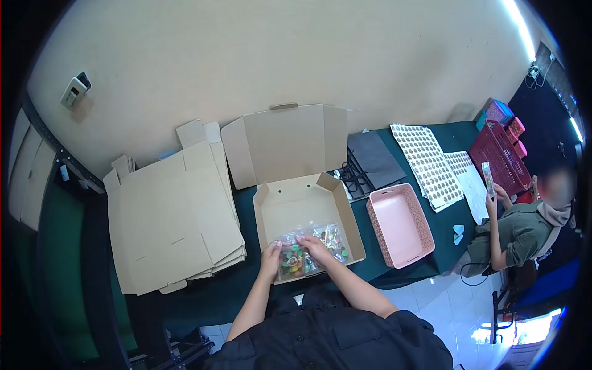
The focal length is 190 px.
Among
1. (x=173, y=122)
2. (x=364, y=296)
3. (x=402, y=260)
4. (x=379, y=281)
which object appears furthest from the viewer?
(x=379, y=281)

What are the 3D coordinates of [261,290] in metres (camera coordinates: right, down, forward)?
(-0.101, 0.273, 0.443)

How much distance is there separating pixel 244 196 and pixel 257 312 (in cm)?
46.6

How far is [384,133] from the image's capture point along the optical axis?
0.934 metres

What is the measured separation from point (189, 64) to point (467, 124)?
208.5cm

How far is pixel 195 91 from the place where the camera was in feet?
1.673

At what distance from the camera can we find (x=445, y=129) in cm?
106.9

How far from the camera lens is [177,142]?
1.985ft

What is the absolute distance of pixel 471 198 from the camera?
0.780 m

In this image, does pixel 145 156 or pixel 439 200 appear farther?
pixel 439 200

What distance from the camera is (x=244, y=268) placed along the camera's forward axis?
0.636 metres

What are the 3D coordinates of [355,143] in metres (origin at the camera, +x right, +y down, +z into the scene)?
(0.274, -0.213, 0.873)

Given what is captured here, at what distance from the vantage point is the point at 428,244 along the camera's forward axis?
645 millimetres

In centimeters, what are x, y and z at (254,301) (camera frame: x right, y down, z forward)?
(-11.7, 29.8, 42.1)

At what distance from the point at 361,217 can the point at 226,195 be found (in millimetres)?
523

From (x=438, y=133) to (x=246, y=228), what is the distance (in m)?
1.328

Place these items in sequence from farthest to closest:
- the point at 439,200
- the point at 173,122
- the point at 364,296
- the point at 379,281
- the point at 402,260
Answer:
the point at 439,200 > the point at 379,281 > the point at 402,260 > the point at 173,122 > the point at 364,296

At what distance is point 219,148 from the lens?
1.886 feet

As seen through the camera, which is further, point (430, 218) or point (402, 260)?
point (430, 218)

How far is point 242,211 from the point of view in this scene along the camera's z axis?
2.407 ft

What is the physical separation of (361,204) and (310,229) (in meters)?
0.247

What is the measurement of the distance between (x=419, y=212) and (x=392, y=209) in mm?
133

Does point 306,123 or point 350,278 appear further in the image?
point 306,123
